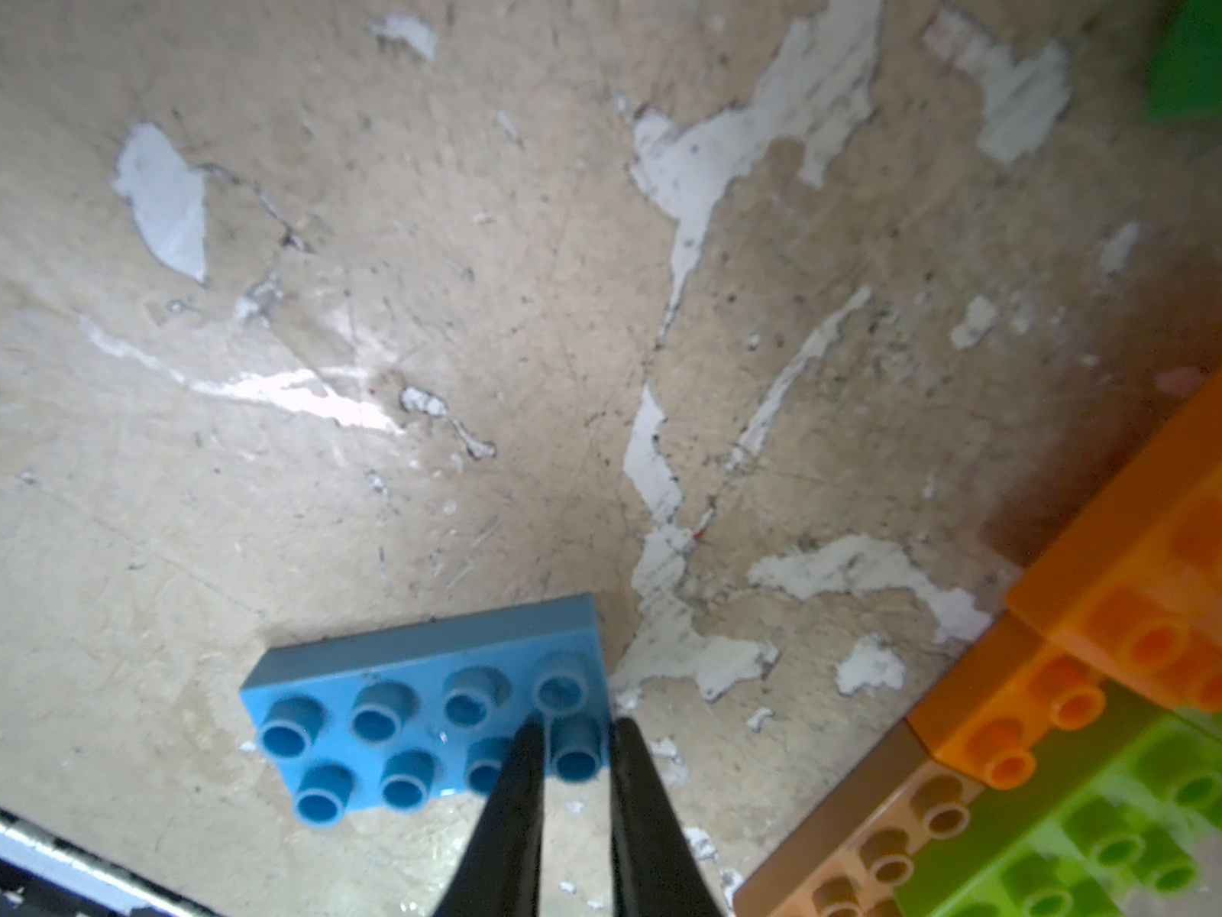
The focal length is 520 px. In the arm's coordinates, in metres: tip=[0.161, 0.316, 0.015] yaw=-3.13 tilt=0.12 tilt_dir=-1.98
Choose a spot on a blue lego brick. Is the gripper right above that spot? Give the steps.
Blue lego brick: pixel (390, 714)
Going straight down, the gripper lands at: (576, 751)
Offset right in the image ≈ -0.032 m
Offset up in the image ≈ 0.011 m
Image right, in the arm's axes = (cos(yaw), sin(yaw)) = (cos(-3.13), sin(-3.13)) = (-1.000, -0.012)
Image up, in the arm's axes = (-sin(yaw), cos(yaw)) = (0.012, -1.000)
Move = offset right * image right + offset up * image up = -0.032 * (-1.000, -0.012) + 0.011 * (0.012, -1.000) = (0.032, -0.011) m
Target = tip + move = (0.161, 0.316) + (0.032, -0.011) = (0.193, 0.305) m
Length of the move = sqrt(0.032^2 + (-0.011)^2) = 0.034 m
Lined up (within 0.02 m)? 0.034 >= 0.02, so no
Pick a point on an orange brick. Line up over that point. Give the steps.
Orange brick: pixel (1016, 689)
Going straight down, the gripper lands at: (576, 751)
Offset right in the image ≈ 0.082 m
Offset up in the image ≈ 0.009 m
Image right, in the arm's axes = (cos(yaw), sin(yaw)) = (cos(-3.13), sin(-3.13)) = (-1.000, -0.012)
Image up, in the arm's axes = (-sin(yaw), cos(yaw)) = (0.012, -1.000)
Move = offset right * image right + offset up * image up = 0.082 * (-1.000, -0.012) + 0.009 * (0.012, -1.000) = (-0.082, -0.010) m
Target = tip + move = (0.161, 0.316) + (-0.082, -0.010) = (0.079, 0.306) m
Length of the move = sqrt((-0.082)^2 + (-0.010)^2) = 0.083 m
Already lined up (within 0.02 m)? 0.083 >= 0.02, so no
